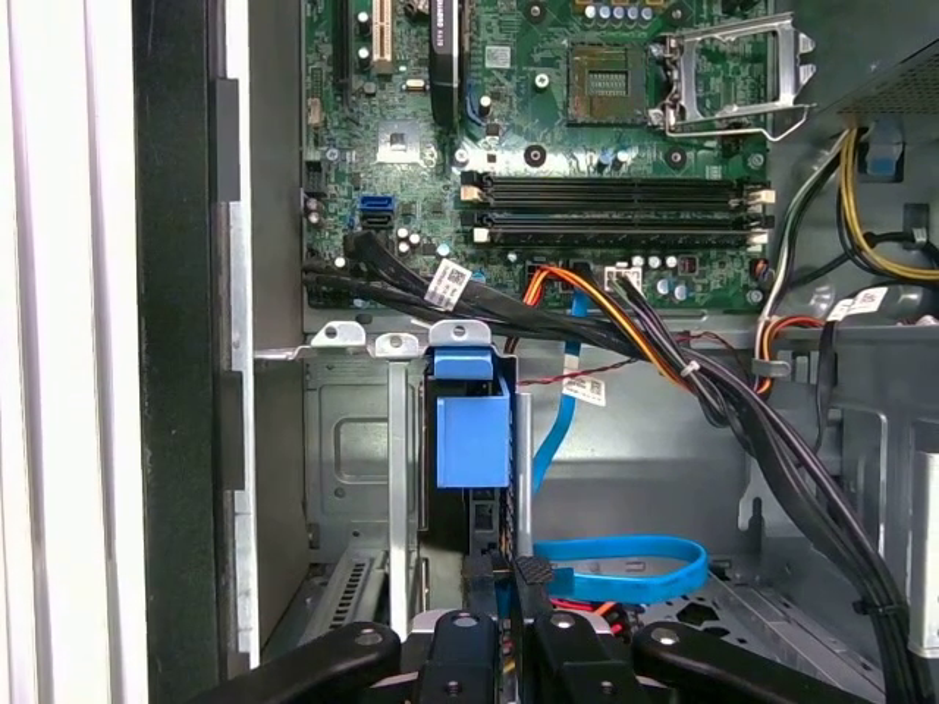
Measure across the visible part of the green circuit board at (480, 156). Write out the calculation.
Actual span ≈ 24.4 cm
Endpoints: (304, 156), (766, 156)
Span in pixels = 766 − 304 = 462 px
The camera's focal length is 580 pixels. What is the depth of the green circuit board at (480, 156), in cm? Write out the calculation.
Depth = focal length × actual span / span in pixels = 580 × 24.4 / 462 = 30.6 cm
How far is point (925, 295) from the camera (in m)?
0.323
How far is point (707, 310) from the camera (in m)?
0.315
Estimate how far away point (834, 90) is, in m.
0.268
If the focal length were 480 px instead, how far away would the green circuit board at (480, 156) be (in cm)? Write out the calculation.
Depth = focal length × actual span / span in pixels = 480 × 24.4 / 462 = 25.4 cm
